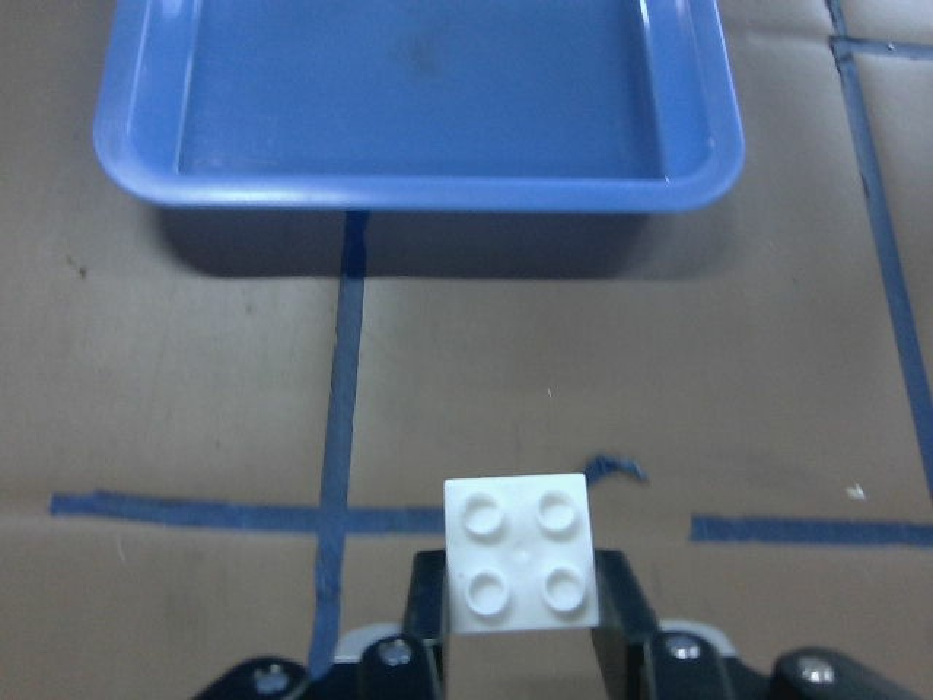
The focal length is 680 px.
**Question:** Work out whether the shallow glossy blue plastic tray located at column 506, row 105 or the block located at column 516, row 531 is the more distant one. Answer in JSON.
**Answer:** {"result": "shallow glossy blue plastic tray"}

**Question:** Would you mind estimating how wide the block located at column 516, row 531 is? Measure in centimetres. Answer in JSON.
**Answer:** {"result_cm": 3.1}

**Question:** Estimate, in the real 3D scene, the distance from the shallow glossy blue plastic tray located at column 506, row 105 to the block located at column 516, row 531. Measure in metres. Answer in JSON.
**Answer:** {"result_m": 0.234}

